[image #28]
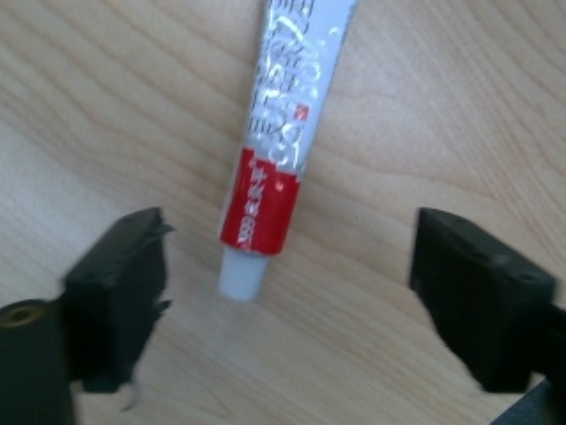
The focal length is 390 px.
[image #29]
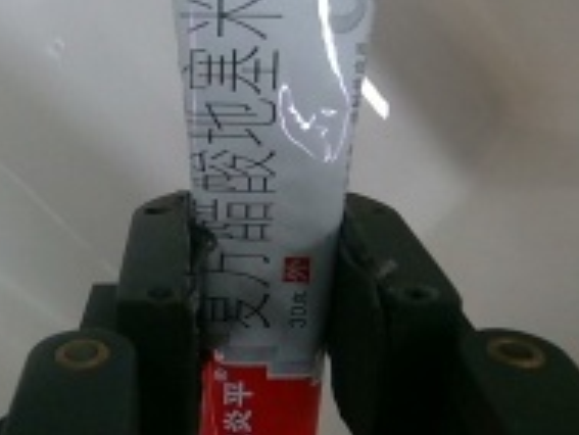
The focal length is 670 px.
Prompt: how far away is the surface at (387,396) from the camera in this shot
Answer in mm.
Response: about 79 mm

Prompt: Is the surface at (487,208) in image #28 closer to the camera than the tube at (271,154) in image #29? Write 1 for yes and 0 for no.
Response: 0

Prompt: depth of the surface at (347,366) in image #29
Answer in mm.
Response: about 89 mm

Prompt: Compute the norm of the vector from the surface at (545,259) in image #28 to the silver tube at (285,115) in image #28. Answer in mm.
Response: about 122 mm

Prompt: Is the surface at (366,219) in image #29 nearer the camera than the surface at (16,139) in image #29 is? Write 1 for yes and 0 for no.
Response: 1

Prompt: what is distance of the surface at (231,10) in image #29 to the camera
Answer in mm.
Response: about 78 mm

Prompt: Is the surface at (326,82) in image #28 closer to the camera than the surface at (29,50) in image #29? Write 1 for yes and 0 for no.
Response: 1

